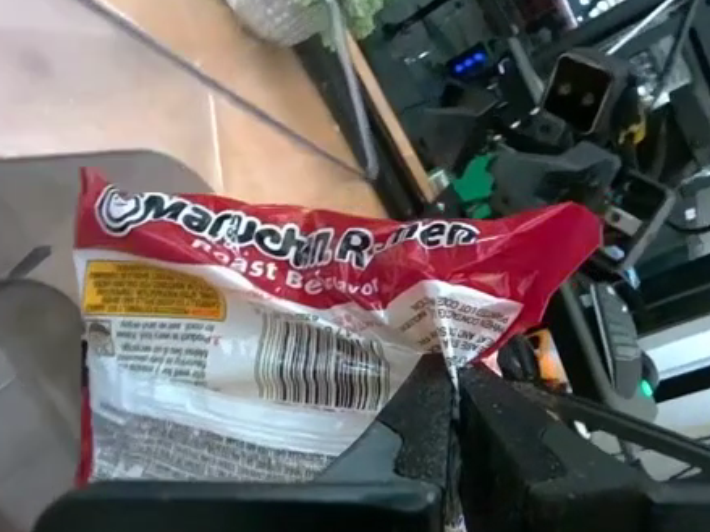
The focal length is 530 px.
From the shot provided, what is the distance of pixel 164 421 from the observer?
0.14m

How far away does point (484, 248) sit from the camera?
0.12m

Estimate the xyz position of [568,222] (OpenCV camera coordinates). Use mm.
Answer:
(47, -10, 112)

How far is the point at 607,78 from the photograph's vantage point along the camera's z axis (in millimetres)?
320

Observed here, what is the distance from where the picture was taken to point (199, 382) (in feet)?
0.45

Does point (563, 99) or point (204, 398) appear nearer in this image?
point (204, 398)

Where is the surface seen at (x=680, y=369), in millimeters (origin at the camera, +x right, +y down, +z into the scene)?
(1775, 564, 2693)

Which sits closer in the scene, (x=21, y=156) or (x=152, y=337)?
(x=152, y=337)

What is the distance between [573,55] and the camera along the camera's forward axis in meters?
0.34

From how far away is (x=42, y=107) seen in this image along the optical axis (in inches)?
10.01

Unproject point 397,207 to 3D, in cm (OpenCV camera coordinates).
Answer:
(4.3, -5.9, 53.0)

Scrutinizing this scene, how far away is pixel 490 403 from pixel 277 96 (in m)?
0.41

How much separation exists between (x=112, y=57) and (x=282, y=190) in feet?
0.44

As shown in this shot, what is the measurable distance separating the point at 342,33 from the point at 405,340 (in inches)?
13.67

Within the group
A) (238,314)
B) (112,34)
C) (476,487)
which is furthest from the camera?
(112,34)

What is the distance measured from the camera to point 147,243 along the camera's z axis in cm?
14.0

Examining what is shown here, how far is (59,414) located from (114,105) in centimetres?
16.7

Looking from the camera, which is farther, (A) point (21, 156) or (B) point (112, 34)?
(B) point (112, 34)

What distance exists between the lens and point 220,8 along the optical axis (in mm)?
422

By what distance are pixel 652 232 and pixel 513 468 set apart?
282 mm

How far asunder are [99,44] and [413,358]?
277 mm

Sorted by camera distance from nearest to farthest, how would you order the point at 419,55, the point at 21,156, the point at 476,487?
the point at 476,487, the point at 21,156, the point at 419,55

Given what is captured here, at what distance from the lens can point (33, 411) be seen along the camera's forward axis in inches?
7.75
